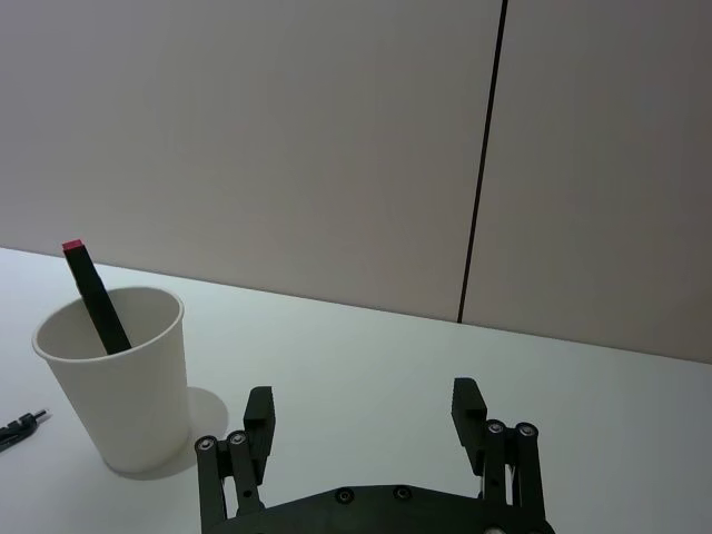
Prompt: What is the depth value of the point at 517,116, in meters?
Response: 0.373

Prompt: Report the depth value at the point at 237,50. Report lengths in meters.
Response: 0.414

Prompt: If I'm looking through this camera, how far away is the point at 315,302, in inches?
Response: 20.3

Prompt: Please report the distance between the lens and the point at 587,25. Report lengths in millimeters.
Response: 329

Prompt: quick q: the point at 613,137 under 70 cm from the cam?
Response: Yes.

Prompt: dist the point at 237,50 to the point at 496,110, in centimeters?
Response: 24.7

